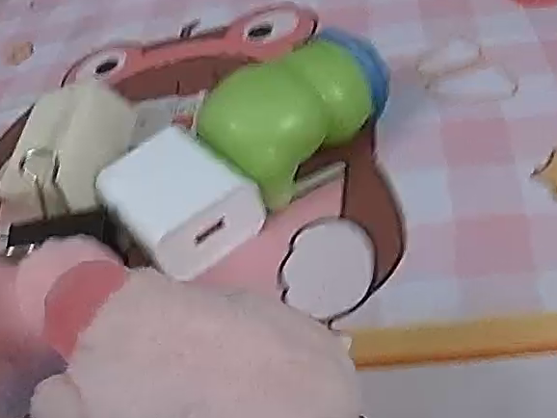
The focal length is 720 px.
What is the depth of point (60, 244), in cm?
23.4
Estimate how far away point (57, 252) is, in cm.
23.0
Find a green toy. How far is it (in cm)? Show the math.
Pixel: (267, 116)
Edges: (257, 63), (337, 144)
Span in the image = sqrt((337 - 257)^2 + (144 - 63)^2) = 114 px
Real span ≈ 4.3 cm
Distance = focal length * real span / span in the image = 720 * 4.3 / 114 = 27.2 cm
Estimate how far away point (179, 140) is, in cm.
27.5
